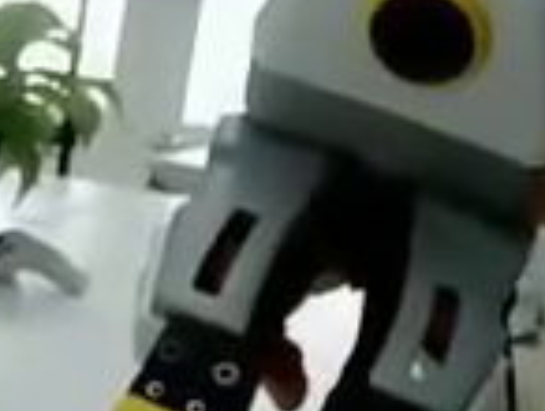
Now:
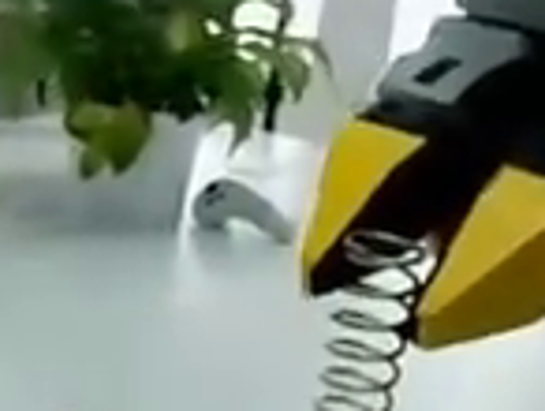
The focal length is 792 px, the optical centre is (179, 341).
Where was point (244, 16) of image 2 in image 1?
[31, 58]
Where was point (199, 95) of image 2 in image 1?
out of view
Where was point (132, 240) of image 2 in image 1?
out of view
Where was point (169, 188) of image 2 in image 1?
out of view
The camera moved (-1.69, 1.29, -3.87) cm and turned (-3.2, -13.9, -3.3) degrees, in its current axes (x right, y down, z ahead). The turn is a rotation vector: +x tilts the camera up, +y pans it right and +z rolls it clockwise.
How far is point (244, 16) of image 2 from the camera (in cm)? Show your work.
Match in image 1: (31, 58)
Lens distortion: too large to triangulate
Depth by eye ≈ 79.3 cm
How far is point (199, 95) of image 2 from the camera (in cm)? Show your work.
Match in image 1: out of view, so can't triangulate
Depth by eye ≈ 80.4 cm
